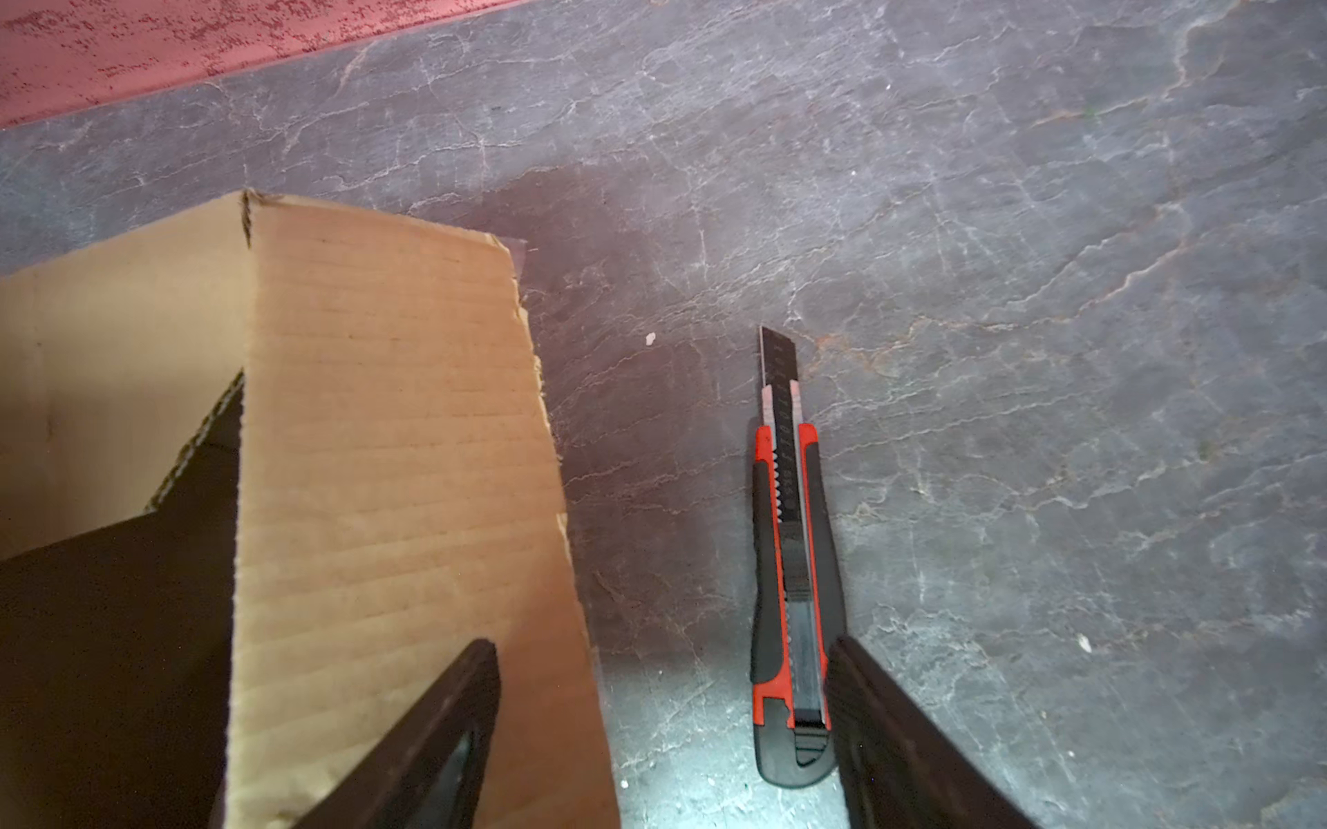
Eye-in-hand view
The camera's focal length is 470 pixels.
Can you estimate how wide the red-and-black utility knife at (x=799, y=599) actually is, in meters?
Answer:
About 0.034 m.
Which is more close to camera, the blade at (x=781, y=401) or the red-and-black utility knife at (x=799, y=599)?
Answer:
Pretty sure it's the red-and-black utility knife.
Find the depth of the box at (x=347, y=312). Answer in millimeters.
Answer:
Its depth is about 111 mm.
